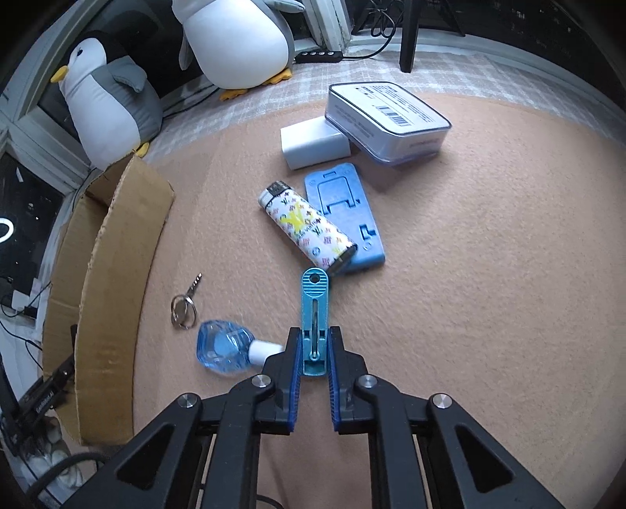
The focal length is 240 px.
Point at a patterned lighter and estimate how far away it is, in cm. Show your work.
Position in the image: (309, 229)
Endpoints: (291, 240), (319, 211)
Span in pixels = √((319 - 291)² + (240 - 211)²) = 40 px
Actual span ≈ 2.3 cm
Distance = focal length × actual span / span in pixels = 240 × 2.3 / 40 = 13.8 cm
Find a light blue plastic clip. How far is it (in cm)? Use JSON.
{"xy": [314, 309], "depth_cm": 11.2}
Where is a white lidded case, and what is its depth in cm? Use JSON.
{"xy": [387, 121], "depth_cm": 11.5}
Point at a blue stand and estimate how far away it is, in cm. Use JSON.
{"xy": [346, 213], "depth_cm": 14.1}
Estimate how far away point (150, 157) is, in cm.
27.2
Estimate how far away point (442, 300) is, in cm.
11.8
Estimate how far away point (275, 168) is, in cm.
17.9
